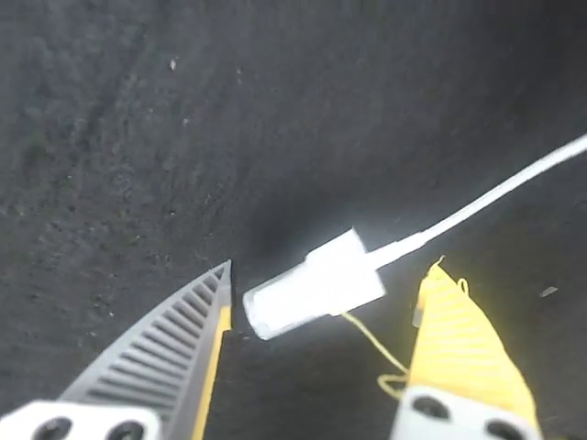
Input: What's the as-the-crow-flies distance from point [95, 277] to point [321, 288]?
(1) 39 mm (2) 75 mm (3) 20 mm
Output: 2
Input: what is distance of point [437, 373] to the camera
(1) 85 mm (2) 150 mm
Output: 1
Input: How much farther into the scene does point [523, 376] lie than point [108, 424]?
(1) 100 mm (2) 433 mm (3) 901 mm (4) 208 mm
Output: 1
